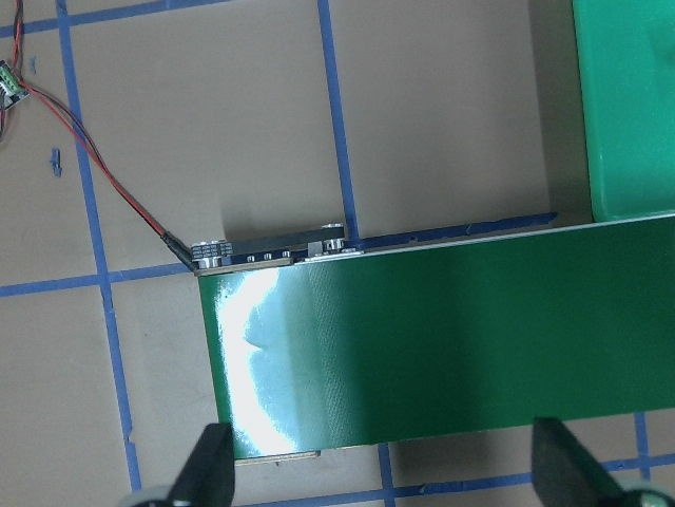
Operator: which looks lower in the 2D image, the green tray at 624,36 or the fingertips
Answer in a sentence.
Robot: The fingertips are lower in the 2D image.
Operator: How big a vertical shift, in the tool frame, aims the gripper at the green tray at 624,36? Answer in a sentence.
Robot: To line the gripper up with the green tray at 624,36 in its own frame, it must move 221 mm up.
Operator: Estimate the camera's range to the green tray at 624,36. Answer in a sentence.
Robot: The image puts the green tray at 624,36 at a depth of 436 mm.
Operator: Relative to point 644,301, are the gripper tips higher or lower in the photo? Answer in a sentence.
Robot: The gripper tips are lower in the photo.
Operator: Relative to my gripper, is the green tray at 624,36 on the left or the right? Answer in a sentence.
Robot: With the gripper as reference, the green tray at 624,36 sits to the right.
